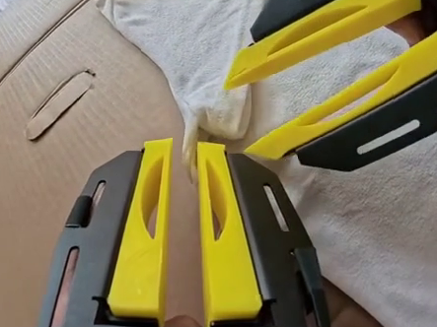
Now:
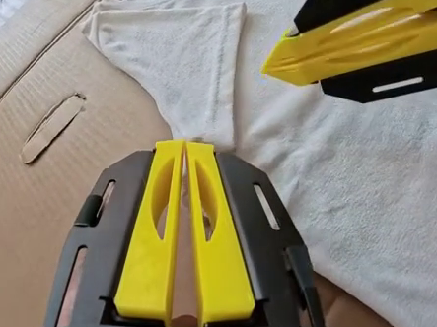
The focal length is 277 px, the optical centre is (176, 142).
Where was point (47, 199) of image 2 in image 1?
[49, 178]
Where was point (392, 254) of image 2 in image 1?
[406, 265]
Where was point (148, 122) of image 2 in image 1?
[158, 103]
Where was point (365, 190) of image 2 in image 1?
[384, 194]
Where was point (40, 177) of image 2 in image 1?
[44, 155]
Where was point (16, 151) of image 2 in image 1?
[21, 126]
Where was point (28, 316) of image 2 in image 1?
[22, 297]
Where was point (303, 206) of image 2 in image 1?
[316, 206]
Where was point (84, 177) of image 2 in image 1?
[87, 158]
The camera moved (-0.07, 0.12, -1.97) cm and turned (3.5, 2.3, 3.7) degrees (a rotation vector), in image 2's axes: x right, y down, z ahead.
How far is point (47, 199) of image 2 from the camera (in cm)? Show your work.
In image 1: (49, 178)
Lens distortion: too large to triangulate
Depth ≈ 35.9 cm
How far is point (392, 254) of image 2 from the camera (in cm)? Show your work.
In image 1: (406, 265)
Lens distortion: too large to triangulate
Depth ≈ 19.7 cm
